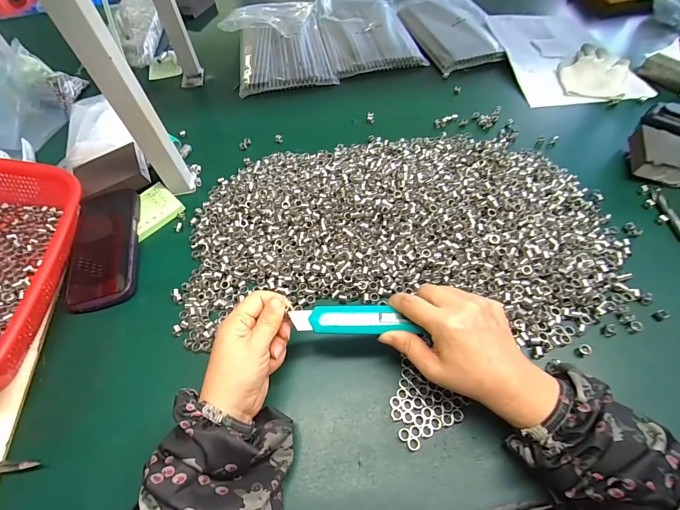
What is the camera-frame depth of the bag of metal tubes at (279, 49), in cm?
69.4
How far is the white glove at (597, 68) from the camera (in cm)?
58.3
